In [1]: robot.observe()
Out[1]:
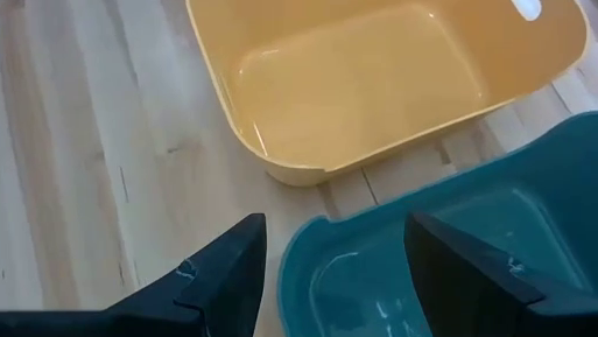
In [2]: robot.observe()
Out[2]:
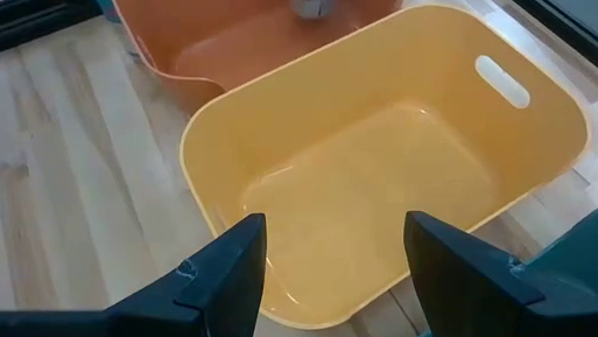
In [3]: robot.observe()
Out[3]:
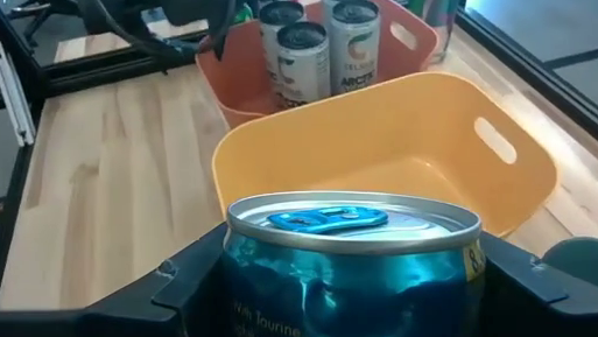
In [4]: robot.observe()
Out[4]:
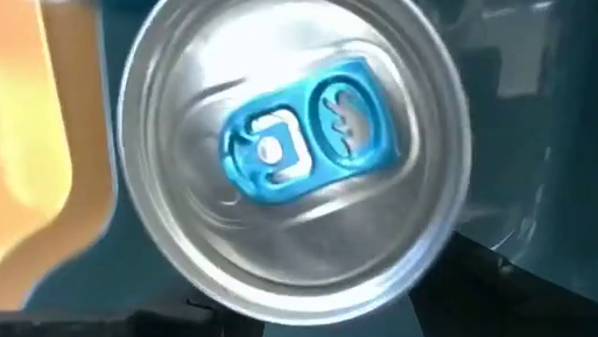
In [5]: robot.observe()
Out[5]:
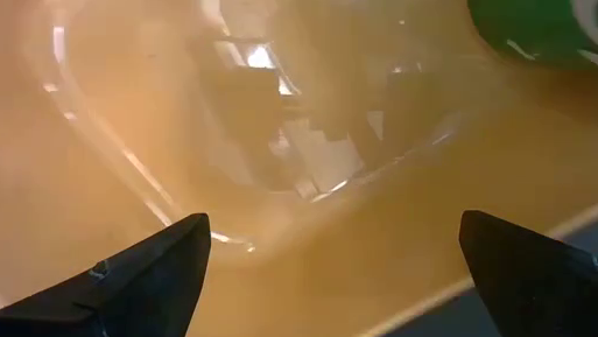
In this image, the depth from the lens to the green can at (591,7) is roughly 0.09 metres.
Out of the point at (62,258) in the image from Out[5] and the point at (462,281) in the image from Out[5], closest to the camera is the point at (462,281) in the image from Out[5].
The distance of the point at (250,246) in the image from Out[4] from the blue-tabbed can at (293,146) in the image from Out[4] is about 0.02 metres.
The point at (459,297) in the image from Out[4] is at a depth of 0.07 metres.
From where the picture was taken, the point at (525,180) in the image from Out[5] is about 0.13 metres away.
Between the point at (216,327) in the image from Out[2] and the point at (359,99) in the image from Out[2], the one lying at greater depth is the point at (359,99) in the image from Out[2].
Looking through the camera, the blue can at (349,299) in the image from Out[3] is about 0.07 metres away.
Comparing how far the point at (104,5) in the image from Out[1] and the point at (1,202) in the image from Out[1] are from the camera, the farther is the point at (104,5) in the image from Out[1].
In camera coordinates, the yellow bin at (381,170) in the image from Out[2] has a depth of 0.38 metres.
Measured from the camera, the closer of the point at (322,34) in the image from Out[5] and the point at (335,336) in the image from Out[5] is the point at (335,336) in the image from Out[5].
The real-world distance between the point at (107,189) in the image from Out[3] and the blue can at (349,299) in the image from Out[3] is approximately 0.49 metres.
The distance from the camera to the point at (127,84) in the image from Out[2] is 0.47 metres.
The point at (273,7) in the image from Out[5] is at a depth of 0.15 metres.
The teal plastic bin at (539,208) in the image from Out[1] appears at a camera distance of 0.34 metres.
